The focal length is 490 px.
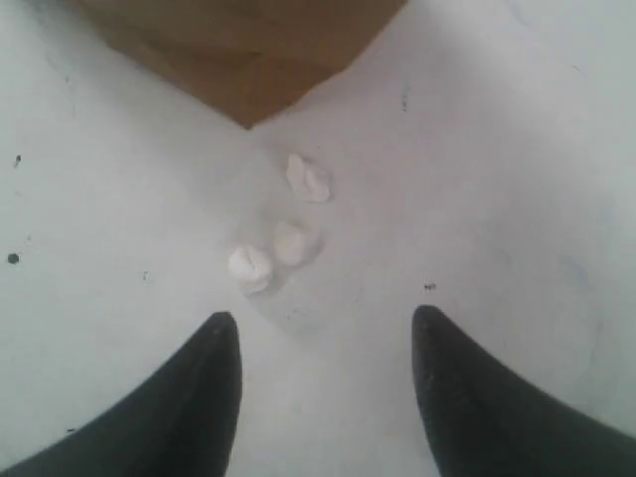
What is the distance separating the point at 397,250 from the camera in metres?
0.273

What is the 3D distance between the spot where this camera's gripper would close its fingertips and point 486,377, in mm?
46

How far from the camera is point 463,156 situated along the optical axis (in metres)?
0.298

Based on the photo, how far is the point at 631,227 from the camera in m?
0.335

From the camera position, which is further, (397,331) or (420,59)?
(420,59)

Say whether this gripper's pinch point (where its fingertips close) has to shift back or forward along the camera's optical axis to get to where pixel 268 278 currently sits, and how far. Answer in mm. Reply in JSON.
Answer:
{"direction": "forward", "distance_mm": 125}

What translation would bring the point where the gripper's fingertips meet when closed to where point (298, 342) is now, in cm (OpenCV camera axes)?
(-1.1, 2.9, 12.5)

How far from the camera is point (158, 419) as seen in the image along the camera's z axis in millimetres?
75

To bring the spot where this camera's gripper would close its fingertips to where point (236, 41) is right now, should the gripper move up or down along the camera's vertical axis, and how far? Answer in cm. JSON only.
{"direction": "up", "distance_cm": 10.1}

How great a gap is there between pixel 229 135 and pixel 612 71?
0.283 m

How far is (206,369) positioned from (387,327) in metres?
0.184

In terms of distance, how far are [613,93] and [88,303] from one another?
1.180ft

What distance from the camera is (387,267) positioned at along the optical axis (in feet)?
0.882

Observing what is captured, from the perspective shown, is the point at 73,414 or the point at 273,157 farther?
the point at 273,157

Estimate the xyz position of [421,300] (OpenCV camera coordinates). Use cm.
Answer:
(5.8, 4.6, 27.3)

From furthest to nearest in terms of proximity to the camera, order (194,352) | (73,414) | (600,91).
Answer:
1. (600,91)
2. (73,414)
3. (194,352)

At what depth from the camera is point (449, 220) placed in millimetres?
287

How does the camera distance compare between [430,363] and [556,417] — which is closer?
[556,417]

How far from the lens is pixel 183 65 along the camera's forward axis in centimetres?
21.3

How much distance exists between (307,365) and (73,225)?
0.420ft

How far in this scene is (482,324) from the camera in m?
0.284

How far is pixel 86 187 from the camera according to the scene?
22.5 cm

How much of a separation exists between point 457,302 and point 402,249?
0.045 m

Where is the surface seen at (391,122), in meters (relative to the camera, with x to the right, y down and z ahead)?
(0.043, -0.055, 0.285)

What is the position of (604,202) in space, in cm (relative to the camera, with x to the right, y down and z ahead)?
(19.2, -1.0, 33.0)

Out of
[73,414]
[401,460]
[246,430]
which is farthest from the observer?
[401,460]

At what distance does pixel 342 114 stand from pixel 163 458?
0.229 m
